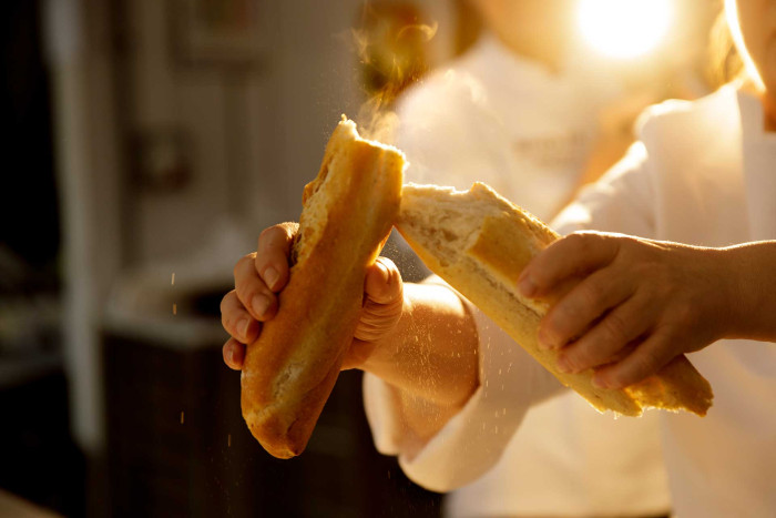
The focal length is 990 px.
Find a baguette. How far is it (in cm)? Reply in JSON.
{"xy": [320, 290], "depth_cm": 60.6}
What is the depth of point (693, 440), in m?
0.863
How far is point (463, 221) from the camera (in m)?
0.612
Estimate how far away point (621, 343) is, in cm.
55.5
